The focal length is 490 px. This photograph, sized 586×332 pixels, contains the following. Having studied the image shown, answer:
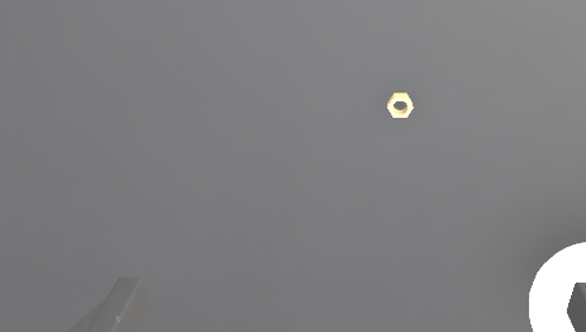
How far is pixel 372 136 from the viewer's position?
0.223m

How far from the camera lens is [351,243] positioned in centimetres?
25.8

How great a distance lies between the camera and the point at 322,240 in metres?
0.260

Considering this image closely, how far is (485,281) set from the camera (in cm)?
25.7

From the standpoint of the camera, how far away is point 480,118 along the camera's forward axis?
0.688 ft

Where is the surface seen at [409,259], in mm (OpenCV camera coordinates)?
(63, 50, 257)

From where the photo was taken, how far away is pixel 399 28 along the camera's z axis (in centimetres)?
19.6

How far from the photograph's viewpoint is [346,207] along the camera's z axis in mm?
246

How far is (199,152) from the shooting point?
0.244 m

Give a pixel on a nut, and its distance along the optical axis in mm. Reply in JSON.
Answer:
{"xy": [403, 112], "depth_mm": 212}
